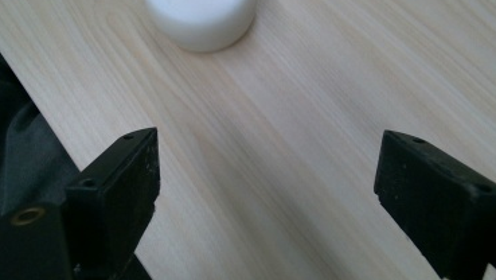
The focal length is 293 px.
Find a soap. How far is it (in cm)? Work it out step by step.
Location: (199, 2)
Endpoints: (148, 6), (254, 6)
Size in the image = 254 - 148 = 106 px
Physical size ~ 5.9 cm
Distance from the camera = focal length * physical size / size in the image = 293 * 5.9 / 106 = 16.3 cm
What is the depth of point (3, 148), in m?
0.266
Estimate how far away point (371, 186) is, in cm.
16.5
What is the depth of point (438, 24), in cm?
18.5
